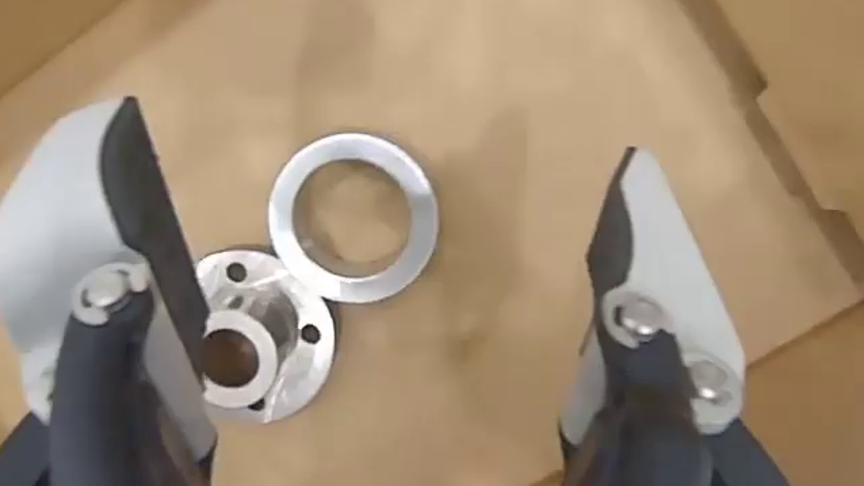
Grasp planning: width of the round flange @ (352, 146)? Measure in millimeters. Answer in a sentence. Width-wise, the round flange @ (352, 146) comes in at 52 millimeters.
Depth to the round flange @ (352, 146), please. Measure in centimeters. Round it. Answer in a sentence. Measured from the camera, the round flange @ (352, 146) is 19 centimeters away.
